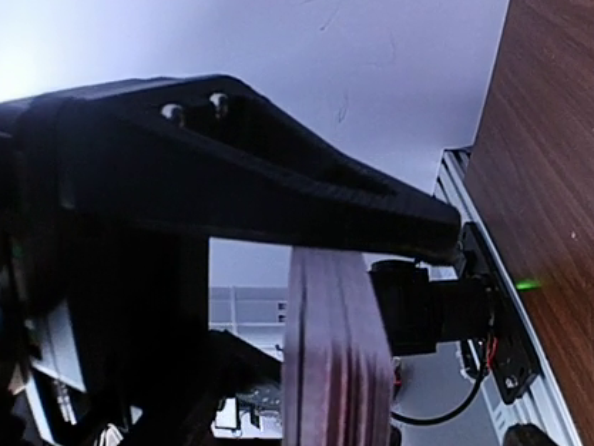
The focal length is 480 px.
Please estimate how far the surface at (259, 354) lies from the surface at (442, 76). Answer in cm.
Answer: 45.1 cm.
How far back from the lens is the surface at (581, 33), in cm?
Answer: 29.1 cm.
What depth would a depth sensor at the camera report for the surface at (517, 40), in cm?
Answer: 38.8 cm.
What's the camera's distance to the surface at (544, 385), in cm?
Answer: 35.7 cm.
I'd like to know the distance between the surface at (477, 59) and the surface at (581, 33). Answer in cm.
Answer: 21.2 cm.
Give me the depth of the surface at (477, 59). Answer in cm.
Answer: 49.8 cm.
